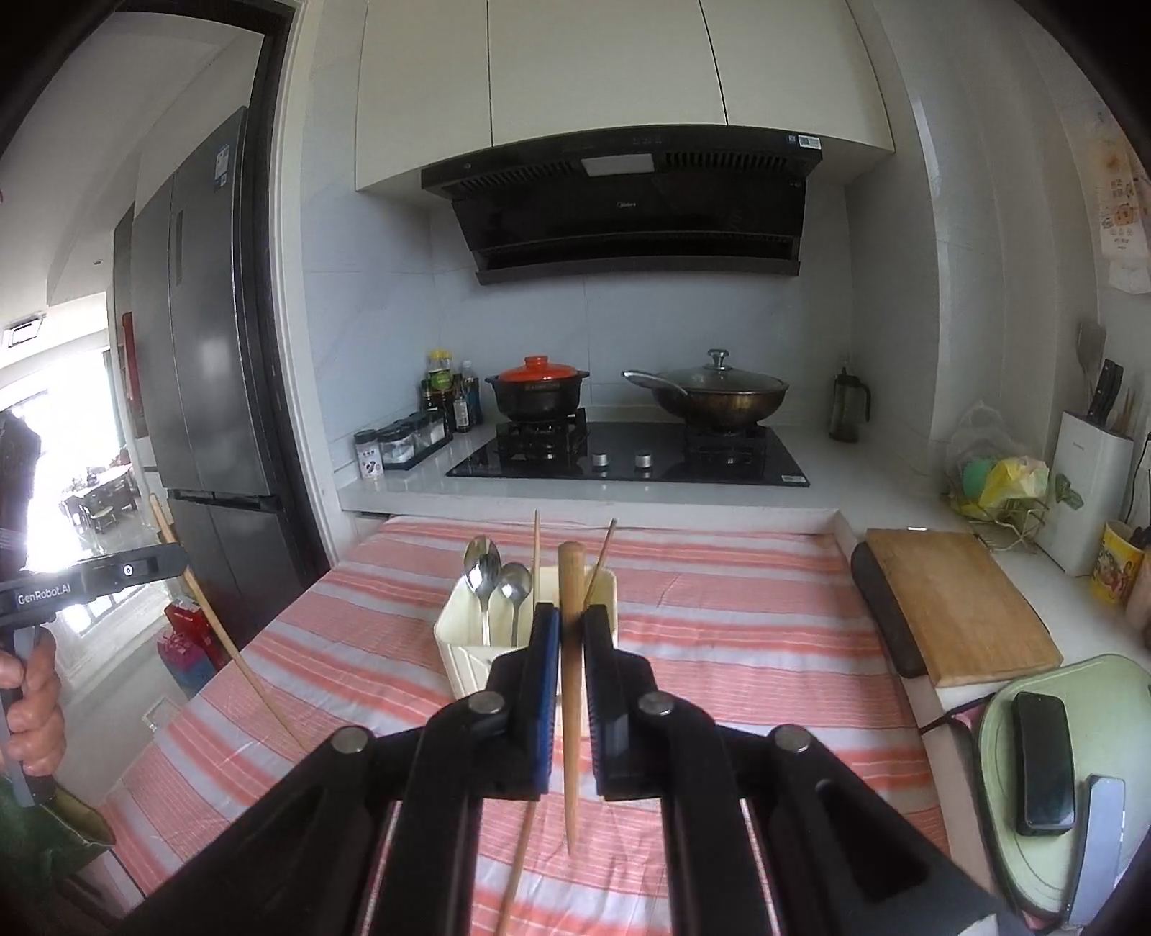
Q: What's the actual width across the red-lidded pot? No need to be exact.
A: 20 cm
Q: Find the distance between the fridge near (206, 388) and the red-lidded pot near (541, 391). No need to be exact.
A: 92 cm
